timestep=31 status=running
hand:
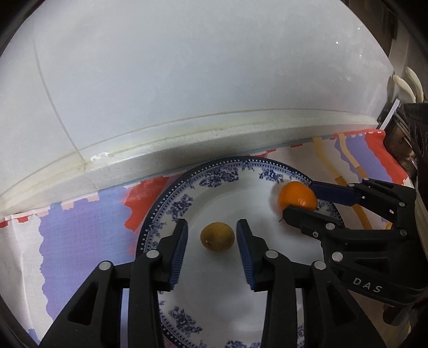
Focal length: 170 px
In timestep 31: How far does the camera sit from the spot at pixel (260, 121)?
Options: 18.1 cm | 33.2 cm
18.1 cm
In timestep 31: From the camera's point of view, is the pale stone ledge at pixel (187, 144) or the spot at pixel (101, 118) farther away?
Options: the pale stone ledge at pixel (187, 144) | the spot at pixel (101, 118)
the pale stone ledge at pixel (187, 144)
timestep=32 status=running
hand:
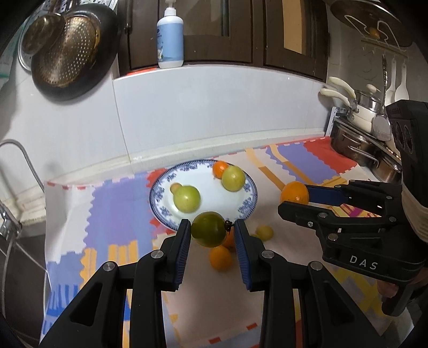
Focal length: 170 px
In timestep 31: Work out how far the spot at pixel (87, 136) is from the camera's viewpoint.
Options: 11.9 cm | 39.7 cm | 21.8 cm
11.9 cm
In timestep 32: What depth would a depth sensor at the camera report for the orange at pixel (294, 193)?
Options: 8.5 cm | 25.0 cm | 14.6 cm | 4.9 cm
14.6 cm
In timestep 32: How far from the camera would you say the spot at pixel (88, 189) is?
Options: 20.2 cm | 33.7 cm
33.7 cm
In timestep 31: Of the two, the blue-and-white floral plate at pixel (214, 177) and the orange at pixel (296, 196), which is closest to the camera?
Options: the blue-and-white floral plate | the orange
the orange
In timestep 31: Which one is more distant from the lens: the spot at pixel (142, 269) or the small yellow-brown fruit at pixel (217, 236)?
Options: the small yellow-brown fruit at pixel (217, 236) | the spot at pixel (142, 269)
the small yellow-brown fruit at pixel (217, 236)
